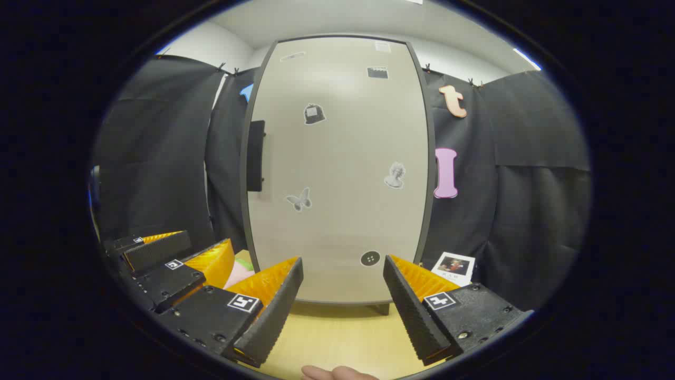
### What's the distance to the point at (334, 321) from the camera position? A rough figure will do. Reply in plain English.
About 37 centimeters.

### What distance separates the point at (305, 190) from the point at (333, 199)? A rough figure will do. Reply in plain English.
That's roughly 5 centimeters.

### Tell me the distance from the viewpoint to the point at (333, 199). A rough figure will do. Reply in plain English.
Depth: 31 centimeters.

